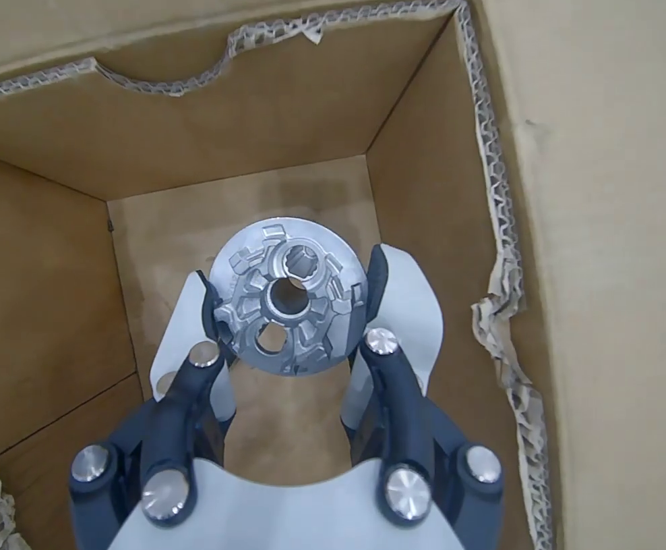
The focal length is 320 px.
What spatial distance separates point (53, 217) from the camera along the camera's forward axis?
19.1cm

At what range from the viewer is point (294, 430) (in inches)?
10.60

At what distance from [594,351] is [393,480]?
0.331 feet

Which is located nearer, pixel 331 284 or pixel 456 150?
pixel 331 284

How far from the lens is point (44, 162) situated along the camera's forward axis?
0.17m

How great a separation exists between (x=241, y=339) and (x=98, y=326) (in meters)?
0.18

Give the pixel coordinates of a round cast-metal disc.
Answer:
(289, 306)

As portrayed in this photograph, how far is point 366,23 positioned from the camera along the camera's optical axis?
11.9 centimetres

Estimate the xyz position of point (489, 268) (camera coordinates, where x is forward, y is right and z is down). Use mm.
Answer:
(135, 61, -1)

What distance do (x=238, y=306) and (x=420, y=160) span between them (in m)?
0.13

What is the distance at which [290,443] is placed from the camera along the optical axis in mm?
269

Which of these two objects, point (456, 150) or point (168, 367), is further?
point (456, 150)

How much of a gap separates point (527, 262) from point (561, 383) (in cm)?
4.5

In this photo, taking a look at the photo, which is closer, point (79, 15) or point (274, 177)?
point (79, 15)

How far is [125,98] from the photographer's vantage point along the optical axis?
131 millimetres

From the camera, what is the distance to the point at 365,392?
8.8 cm

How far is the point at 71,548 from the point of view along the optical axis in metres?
0.16

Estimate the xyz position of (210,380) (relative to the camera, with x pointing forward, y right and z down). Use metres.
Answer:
(0.083, -0.032, 0.028)

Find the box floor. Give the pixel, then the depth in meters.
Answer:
[320,198], 0.266 meters
